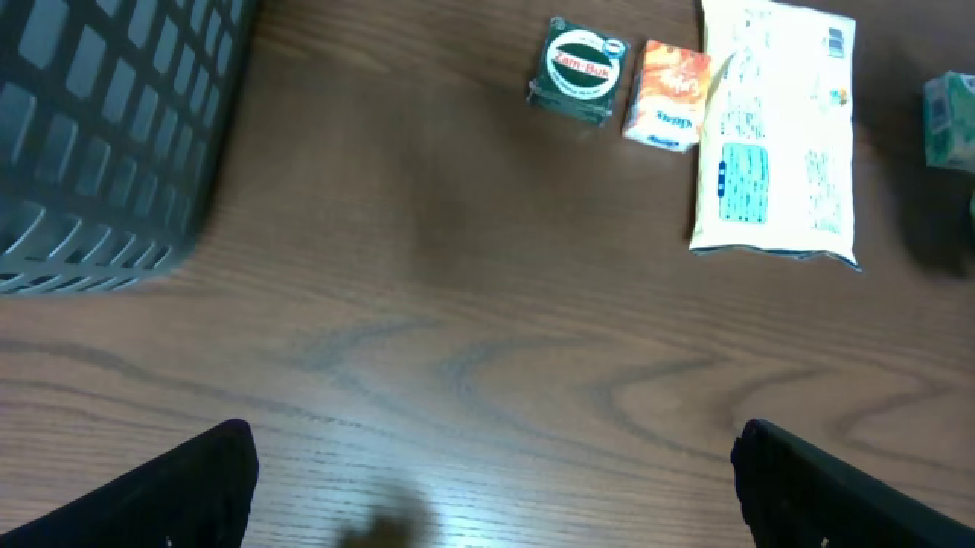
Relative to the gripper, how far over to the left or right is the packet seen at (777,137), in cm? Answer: 21.2 to the right
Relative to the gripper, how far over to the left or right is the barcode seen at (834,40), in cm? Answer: 26.4 to the right
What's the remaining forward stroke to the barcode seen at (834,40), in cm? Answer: 34.9
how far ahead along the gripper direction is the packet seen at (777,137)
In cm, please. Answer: 30.1
